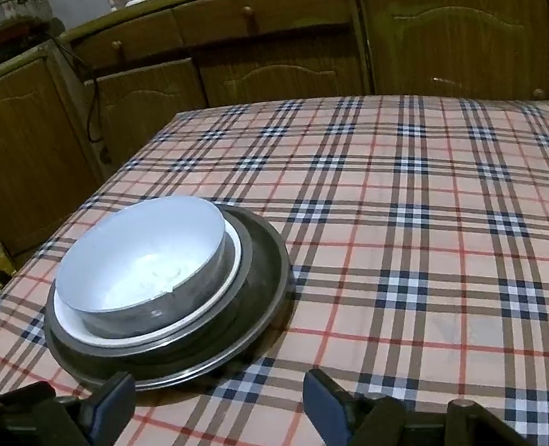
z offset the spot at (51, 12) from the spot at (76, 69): 29 centimetres
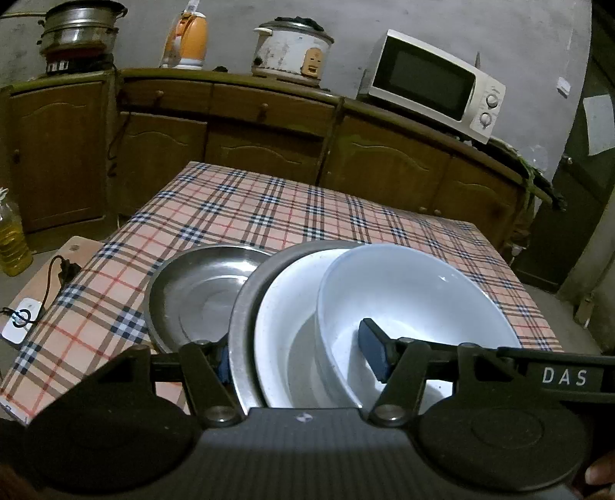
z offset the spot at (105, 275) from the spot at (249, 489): 25 centimetres
